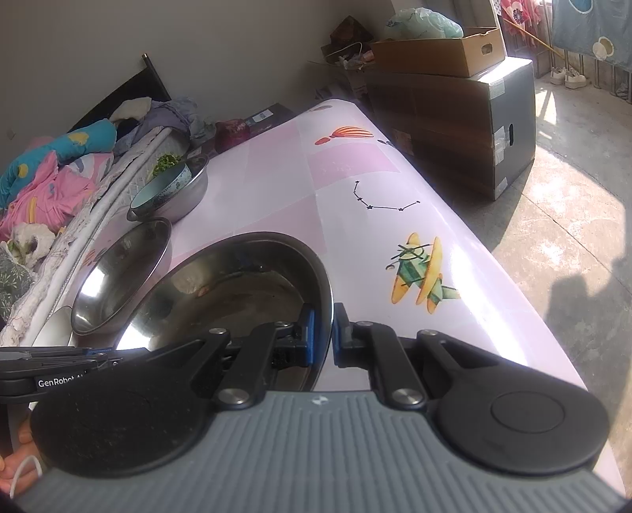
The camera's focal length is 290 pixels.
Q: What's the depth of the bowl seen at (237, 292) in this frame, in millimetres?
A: Approximately 215 millimetres
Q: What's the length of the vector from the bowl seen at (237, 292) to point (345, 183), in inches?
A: Approximately 6.3 inches
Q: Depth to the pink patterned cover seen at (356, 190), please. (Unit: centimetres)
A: Approximately 28.8 centimetres
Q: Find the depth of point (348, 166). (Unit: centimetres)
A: Approximately 32.9 centimetres
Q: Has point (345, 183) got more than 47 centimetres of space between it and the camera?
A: No
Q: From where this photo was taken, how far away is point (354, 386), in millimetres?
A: Approximately 143 millimetres
